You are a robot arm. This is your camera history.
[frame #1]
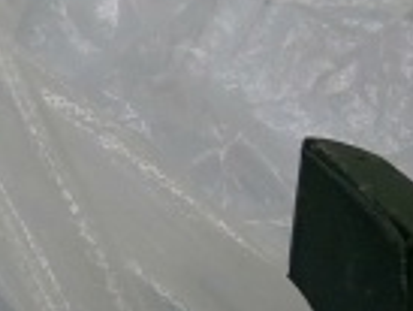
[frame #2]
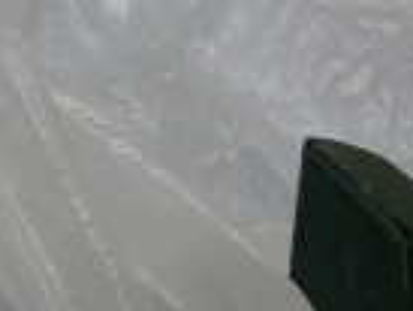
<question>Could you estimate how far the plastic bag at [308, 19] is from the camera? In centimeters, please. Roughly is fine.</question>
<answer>19</answer>
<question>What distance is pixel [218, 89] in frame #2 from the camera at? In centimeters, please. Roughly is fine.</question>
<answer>18</answer>
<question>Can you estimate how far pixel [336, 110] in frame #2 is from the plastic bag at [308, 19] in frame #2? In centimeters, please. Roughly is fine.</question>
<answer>3</answer>
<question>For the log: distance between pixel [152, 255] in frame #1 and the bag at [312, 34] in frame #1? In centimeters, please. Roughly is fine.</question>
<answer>8</answer>
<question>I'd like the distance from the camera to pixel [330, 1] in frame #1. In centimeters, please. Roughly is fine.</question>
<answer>19</answer>
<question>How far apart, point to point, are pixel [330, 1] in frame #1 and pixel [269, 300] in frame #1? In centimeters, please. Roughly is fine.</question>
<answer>9</answer>
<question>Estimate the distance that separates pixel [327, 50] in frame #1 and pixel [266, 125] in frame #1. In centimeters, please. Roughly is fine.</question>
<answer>3</answer>
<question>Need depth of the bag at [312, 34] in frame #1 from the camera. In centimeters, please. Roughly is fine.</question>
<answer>19</answer>
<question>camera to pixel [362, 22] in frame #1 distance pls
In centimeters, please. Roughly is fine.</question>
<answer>19</answer>
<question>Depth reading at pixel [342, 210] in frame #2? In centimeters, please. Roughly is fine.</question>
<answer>9</answer>
